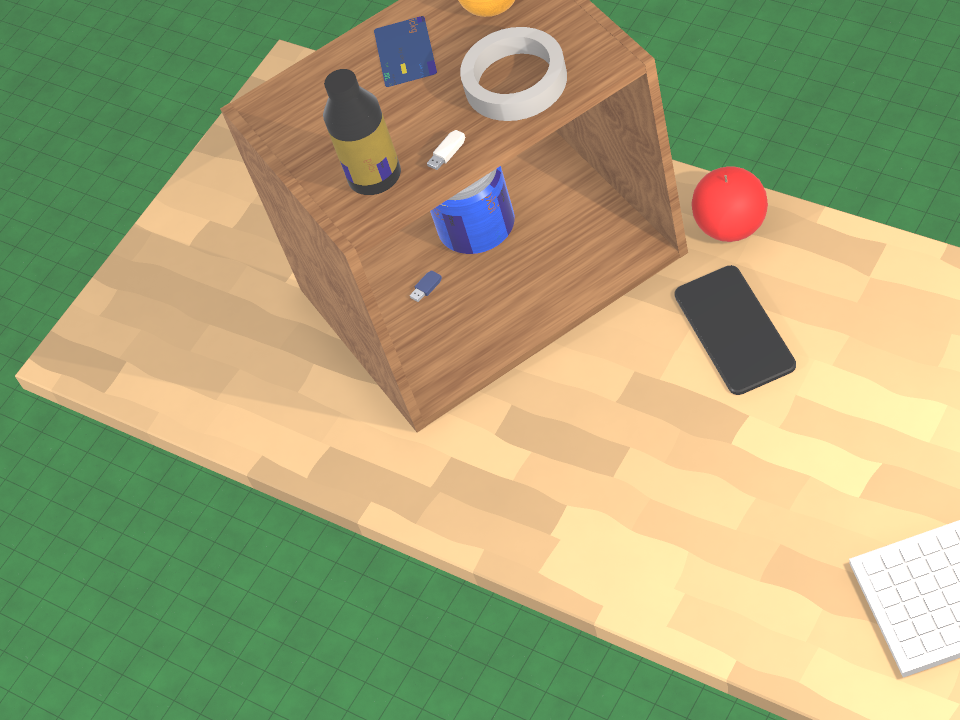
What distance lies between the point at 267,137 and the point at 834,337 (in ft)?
2.057

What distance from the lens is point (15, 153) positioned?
12.200 feet

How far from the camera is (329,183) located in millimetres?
1884

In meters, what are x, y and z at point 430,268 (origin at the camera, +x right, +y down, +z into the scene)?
(-0.056, -0.103, 2.185)

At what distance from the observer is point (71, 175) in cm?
365.5

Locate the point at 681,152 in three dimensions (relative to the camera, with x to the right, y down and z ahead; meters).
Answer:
(0.353, -0.364, 3.395)

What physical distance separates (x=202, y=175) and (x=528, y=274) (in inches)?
18.05

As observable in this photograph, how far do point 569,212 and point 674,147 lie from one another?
1252mm

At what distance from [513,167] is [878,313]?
0.466 metres

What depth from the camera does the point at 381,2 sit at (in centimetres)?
376.2

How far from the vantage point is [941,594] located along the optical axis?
1.831m

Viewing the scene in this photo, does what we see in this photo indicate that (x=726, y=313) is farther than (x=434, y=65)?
Yes

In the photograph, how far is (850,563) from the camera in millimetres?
1876

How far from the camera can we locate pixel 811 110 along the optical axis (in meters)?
3.392

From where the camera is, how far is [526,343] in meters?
2.099

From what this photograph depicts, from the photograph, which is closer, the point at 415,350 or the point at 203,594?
the point at 415,350

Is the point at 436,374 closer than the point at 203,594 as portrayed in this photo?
Yes
